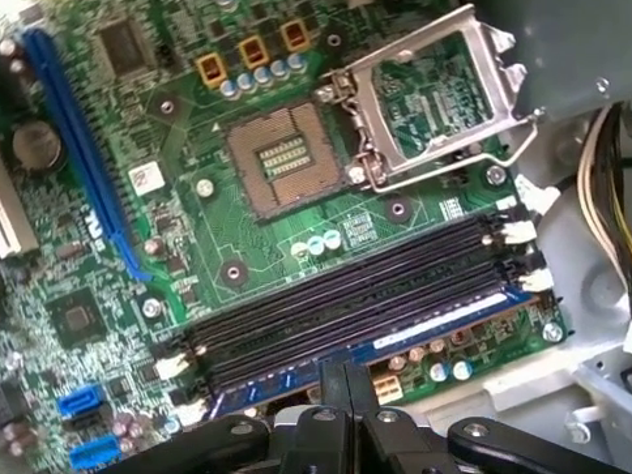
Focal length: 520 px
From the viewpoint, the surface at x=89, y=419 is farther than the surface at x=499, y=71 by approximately 3.3 cm.
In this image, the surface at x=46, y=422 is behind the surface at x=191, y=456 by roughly 12.8 cm.
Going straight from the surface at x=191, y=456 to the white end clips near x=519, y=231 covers 15.4 cm.
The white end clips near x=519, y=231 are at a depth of 20.4 cm.
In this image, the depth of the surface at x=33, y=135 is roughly 21.1 cm.
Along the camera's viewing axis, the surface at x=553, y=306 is 22.3 cm out.
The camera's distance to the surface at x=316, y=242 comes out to 21.3 cm.
